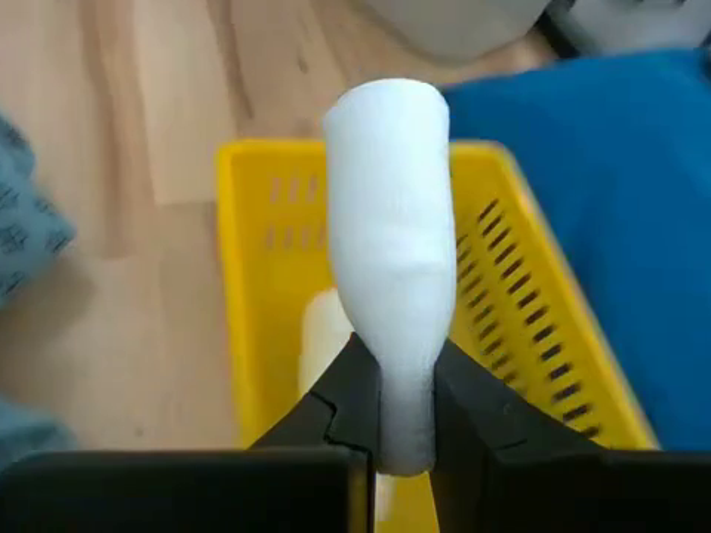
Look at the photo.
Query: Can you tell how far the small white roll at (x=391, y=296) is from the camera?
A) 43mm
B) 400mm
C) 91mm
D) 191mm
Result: C
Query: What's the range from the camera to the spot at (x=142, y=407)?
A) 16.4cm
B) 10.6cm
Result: A
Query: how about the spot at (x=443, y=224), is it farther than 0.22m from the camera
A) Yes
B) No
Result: B
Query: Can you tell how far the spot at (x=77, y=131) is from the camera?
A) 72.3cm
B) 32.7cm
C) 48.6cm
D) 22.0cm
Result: D
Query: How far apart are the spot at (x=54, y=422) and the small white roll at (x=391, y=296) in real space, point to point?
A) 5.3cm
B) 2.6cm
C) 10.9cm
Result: C
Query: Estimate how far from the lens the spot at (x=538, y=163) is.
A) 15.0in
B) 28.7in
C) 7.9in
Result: C
